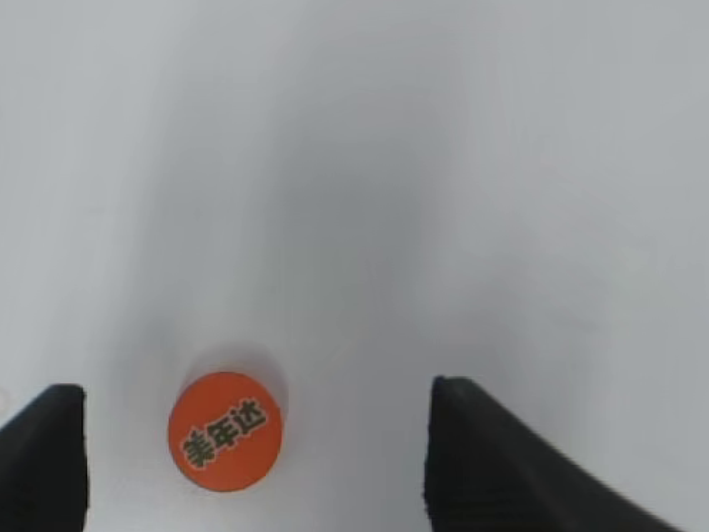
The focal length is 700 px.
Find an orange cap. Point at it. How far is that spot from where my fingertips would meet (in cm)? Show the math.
Where the fingertips would meet: at (262, 436), depth ≈ 12.1 cm
Orange cap: at (226, 419), depth ≈ 17.2 cm
Ahead = object depth − fingertip depth = 17.2 − 12.1 = 5.1 cm
Right of the fingertips ≈ -0.9 cm
Down from the fingertips ≈ 0.7 cm
Straight-line distance = √(ahead² + right² + down²) = √(5.1² + (-0.9)² + 0.7²) = 5.2 cm
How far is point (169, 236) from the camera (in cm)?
18.0
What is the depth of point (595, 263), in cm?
18.5
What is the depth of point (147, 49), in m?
0.18
